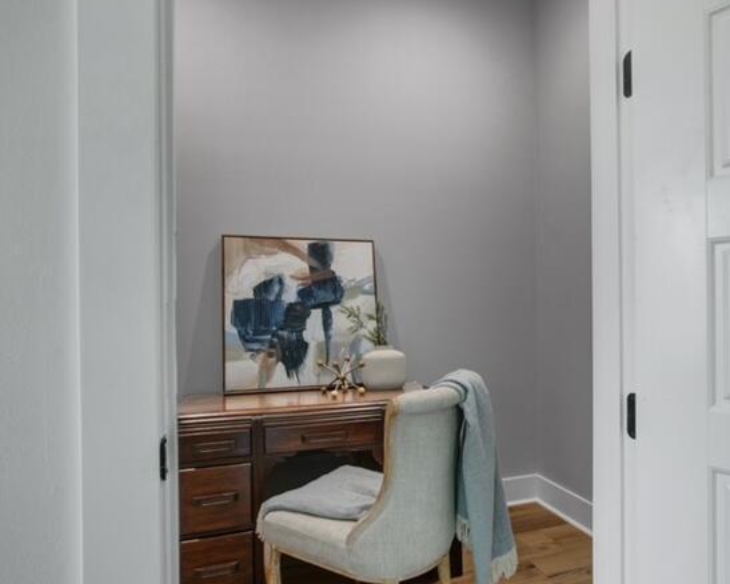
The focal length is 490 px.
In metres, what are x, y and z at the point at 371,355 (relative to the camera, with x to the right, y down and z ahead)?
(0.03, 0.31, 2.40)

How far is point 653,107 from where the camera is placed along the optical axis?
3.15ft

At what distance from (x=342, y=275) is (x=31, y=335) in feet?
6.15

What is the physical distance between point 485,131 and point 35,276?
2.66m

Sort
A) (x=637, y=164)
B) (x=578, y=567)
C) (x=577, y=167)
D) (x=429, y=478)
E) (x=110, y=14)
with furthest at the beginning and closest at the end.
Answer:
(x=577, y=167), (x=578, y=567), (x=429, y=478), (x=637, y=164), (x=110, y=14)

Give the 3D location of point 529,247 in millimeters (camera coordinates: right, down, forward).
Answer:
(1014, -276, 3008)

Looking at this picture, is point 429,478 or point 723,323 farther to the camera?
point 429,478

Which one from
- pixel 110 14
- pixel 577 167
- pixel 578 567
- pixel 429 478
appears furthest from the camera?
pixel 577 167

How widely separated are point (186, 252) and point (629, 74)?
2027 millimetres

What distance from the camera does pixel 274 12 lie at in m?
2.56

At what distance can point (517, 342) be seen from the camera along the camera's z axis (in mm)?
2965

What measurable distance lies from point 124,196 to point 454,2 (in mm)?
2754

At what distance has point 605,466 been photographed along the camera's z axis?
1.07 m

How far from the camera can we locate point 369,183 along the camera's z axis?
2.71 metres

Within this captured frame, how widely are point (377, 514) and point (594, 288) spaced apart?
3.14 feet

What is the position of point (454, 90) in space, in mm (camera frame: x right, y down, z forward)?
(528, -1188, 2874)

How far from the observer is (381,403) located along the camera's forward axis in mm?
2192

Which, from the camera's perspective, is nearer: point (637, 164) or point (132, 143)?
point (132, 143)

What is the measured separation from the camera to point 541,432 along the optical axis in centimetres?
294

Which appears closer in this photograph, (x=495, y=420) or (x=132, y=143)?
(x=132, y=143)

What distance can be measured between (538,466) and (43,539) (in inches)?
108

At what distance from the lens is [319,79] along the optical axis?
8.64 ft

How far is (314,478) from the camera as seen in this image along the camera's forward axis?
2.53m
